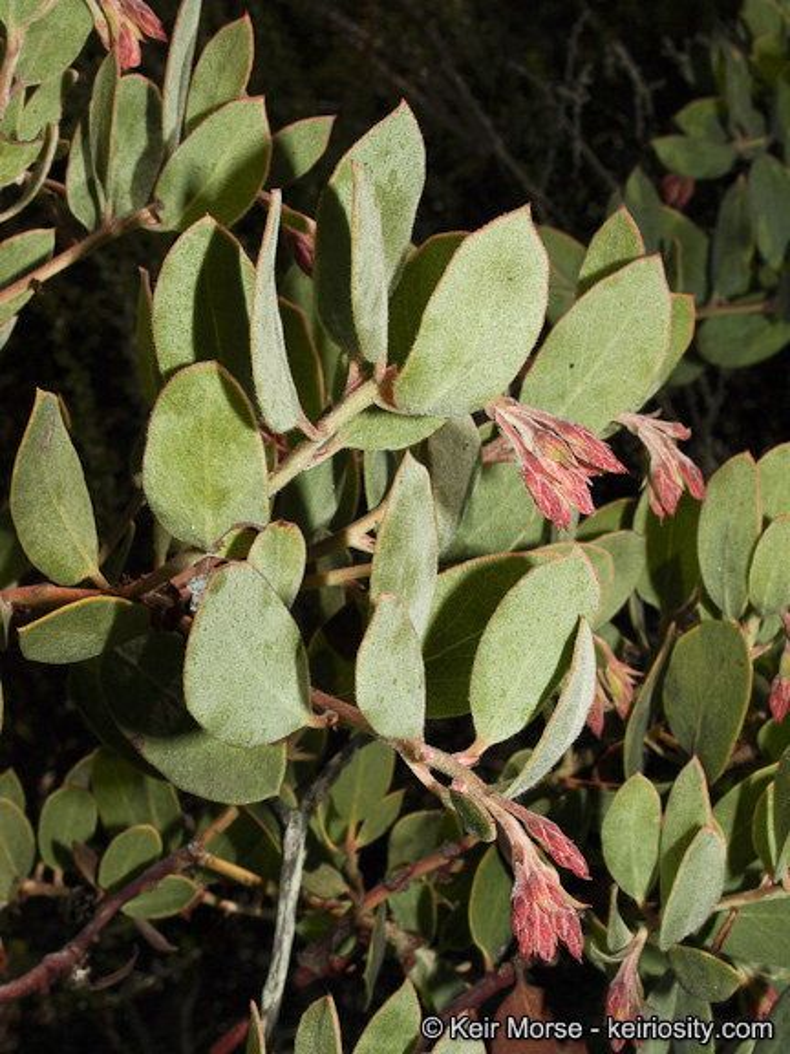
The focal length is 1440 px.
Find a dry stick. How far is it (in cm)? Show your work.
Location: (293, 882)
Edge pixels: (267, 1040), (355, 736)
Size in the image = √((355 − 267)² + (1040 − 736)²) = 316 px
Physical size ≈ 5.7 cm
Depth = focal length × physical size / size in the image = 1440 × 5.7 / 316 = 26.0 cm
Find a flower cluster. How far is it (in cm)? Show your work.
Location: (553, 458)
Edge pixels: (498, 399), (593, 511)
Size in the image = √((593 − 498)² + (511 − 399)²) = 147 px
Physical size ≈ 2.3 cm
Depth = focal length × physical size / size in the image = 1440 × 2.3 / 147 = 22.5 cm
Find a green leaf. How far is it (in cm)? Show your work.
Location: (271, 335)
Edge pixels: (273, 191), (277, 430)
Size in the image = √((277 − 273)² + (430 − 191)²) = 239 px
Physical size ≈ 3.4 cm
Depth = focal length × physical size / size in the image = 1440 × 3.4 / 239 = 20.5 cm
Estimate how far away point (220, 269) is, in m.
0.23
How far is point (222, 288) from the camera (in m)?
0.23
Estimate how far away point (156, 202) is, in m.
0.27
